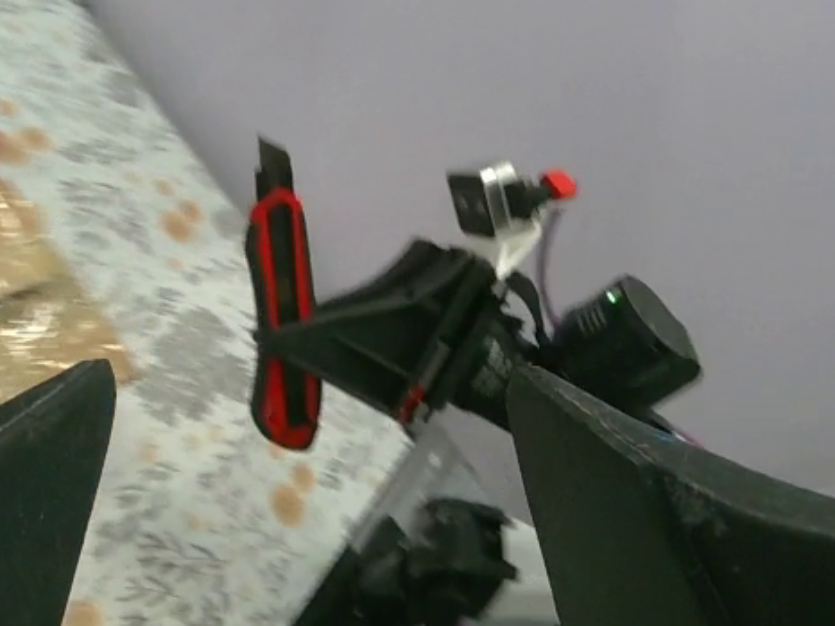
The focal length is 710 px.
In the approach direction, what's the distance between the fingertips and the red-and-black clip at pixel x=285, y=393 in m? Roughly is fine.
0.12 m
